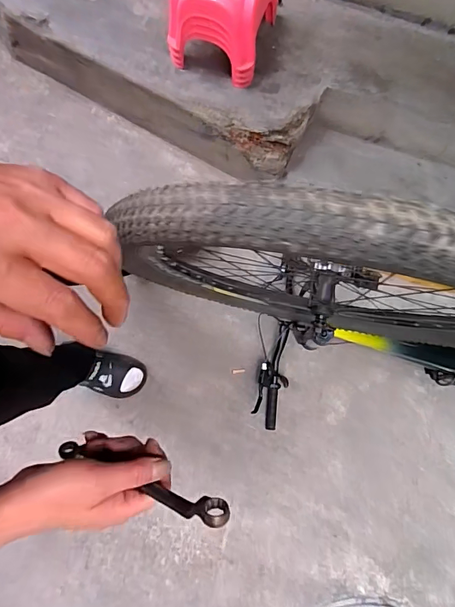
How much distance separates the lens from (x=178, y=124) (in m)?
1.24

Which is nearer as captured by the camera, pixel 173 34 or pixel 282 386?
pixel 173 34

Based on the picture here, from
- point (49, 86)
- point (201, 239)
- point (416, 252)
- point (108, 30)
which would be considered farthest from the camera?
point (49, 86)

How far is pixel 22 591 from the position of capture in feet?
3.97

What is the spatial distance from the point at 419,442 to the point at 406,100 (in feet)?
3.29

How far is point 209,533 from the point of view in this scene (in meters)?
1.21

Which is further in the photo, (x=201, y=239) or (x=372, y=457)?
(x=372, y=457)

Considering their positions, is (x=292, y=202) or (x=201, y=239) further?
(x=201, y=239)

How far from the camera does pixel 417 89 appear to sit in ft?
3.55

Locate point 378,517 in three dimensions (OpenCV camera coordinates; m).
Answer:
(0.447, 0.614, 1.246)

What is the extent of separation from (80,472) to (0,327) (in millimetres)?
172

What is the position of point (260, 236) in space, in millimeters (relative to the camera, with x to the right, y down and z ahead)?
(27, -56, 324)

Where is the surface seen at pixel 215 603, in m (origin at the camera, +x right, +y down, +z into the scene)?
(-0.026, 0.807, 1.218)

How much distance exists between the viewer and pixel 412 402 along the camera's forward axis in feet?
4.16

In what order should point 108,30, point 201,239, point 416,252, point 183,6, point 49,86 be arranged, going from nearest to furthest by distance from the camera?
point 416,252, point 201,239, point 183,6, point 108,30, point 49,86

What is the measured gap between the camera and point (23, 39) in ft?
3.96

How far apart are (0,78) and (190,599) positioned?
172.0 cm

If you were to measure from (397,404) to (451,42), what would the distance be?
44.32 inches

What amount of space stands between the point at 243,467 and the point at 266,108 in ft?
3.41

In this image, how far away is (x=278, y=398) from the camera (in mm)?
1287

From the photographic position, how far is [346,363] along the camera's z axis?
129.6cm

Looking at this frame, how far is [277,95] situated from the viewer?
43.29 inches

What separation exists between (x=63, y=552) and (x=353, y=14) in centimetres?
176.6
